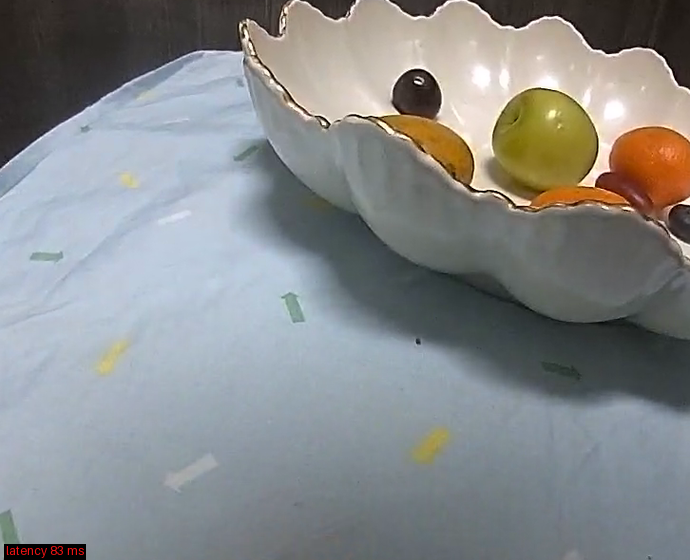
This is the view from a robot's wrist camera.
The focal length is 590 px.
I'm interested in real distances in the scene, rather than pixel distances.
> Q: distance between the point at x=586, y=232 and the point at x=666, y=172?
6.2 in
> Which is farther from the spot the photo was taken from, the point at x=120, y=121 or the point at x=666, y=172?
the point at x=120, y=121
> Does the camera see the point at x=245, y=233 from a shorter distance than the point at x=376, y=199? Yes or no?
no
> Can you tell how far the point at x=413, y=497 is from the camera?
5.3 in
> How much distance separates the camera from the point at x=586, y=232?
5.1 in
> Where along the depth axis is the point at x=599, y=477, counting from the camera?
5.7 in
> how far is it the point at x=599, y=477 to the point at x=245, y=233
6.0 in
